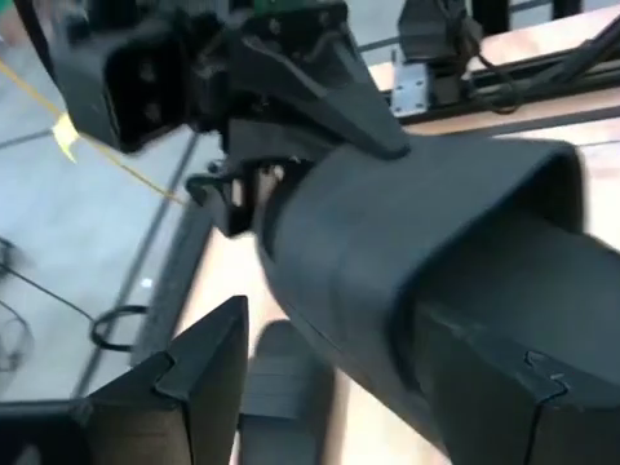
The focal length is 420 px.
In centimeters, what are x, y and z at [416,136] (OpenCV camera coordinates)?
(3.8, -3.5, 15.4)

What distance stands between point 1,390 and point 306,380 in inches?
82.94

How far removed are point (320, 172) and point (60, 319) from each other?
2.27 metres

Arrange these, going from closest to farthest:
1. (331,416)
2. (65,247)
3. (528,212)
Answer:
(528,212)
(331,416)
(65,247)

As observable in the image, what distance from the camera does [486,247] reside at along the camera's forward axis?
125mm

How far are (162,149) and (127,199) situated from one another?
0.42 metres

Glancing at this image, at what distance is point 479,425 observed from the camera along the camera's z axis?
0.07 meters

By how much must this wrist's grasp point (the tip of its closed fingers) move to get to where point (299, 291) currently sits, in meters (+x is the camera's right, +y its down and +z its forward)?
(-0.008, 0.000, 0.032)

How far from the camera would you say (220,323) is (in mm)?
85

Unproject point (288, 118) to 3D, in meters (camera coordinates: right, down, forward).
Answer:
(-0.009, -0.048, 0.177)

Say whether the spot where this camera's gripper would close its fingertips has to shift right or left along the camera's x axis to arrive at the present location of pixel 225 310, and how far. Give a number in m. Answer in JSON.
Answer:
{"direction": "left", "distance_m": 0.023}

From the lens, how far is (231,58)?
0.16m

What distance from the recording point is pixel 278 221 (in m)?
0.15

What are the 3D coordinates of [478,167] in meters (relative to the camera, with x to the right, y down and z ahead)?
(0.050, -0.020, 0.128)

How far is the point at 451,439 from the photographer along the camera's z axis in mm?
84

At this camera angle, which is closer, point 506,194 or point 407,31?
point 506,194

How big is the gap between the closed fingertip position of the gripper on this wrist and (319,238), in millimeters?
31

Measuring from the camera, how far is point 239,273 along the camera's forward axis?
59.1 cm

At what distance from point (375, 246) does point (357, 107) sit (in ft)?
0.20

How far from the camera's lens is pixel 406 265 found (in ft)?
0.35

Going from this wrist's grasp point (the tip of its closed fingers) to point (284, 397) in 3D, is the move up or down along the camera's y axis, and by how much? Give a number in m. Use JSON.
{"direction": "down", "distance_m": 0.137}

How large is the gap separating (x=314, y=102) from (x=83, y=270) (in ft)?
7.77

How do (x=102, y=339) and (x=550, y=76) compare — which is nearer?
(x=550, y=76)

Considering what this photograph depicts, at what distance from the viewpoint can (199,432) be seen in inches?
2.55

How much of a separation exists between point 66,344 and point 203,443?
7.145 feet

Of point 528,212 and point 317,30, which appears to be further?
point 317,30

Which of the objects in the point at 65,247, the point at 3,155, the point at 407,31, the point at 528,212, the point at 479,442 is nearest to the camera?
the point at 479,442
